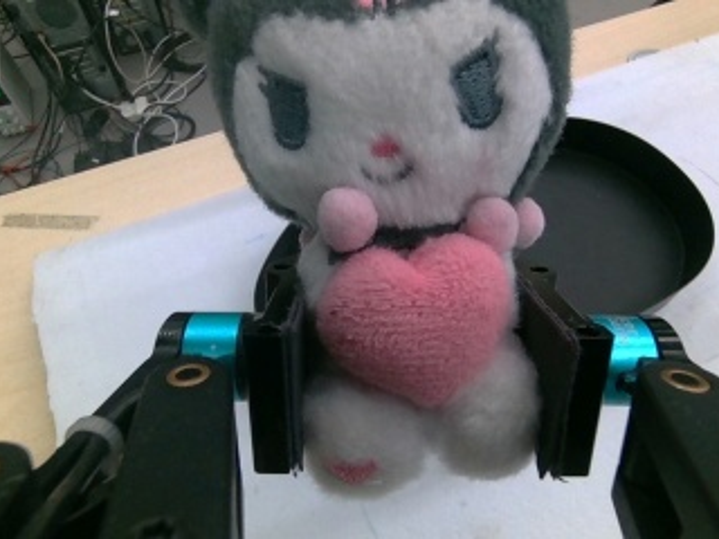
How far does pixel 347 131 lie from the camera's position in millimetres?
62

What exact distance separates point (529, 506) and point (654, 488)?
0.20m

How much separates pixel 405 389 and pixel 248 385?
0.97 inches

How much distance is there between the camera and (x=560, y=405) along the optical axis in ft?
0.24

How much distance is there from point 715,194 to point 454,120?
1.280 ft

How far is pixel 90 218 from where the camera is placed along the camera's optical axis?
0.35 m

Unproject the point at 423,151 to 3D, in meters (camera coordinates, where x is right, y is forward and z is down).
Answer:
(0.008, 0.063, -0.015)

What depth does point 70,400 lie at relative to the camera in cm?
26.6

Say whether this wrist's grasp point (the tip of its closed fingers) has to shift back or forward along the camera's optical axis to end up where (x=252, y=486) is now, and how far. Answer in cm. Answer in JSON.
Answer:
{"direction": "forward", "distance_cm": 13.2}

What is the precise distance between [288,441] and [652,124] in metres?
0.43

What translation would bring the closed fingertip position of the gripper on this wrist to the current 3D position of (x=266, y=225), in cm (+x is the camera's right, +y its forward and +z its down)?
(-7.3, 21.9, -3.7)

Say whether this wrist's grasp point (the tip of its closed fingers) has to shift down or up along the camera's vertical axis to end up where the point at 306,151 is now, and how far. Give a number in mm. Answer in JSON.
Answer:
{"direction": "up", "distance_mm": 23}

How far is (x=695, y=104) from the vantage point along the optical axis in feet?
1.35

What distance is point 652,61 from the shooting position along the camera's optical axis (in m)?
0.44

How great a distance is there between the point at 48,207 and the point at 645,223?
1.420 feet

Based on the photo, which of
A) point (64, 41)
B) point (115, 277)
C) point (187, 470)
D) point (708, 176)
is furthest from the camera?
point (64, 41)

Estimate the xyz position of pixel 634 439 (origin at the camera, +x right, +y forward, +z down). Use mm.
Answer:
(39, 69, 24)

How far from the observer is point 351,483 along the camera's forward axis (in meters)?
0.08

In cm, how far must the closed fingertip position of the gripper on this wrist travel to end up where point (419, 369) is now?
4.4

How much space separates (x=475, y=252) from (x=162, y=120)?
4.588ft

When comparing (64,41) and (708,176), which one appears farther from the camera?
(64,41)

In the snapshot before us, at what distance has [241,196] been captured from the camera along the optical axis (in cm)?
34.7

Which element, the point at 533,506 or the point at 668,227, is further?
the point at 668,227

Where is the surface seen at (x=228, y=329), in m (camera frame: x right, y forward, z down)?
(-0.022, 0.082, 0.010)

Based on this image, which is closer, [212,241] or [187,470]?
[187,470]

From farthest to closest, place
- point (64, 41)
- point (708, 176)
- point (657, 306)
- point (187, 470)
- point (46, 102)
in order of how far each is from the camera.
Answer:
point (46, 102) → point (64, 41) → point (708, 176) → point (657, 306) → point (187, 470)

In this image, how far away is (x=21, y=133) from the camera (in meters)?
1.27
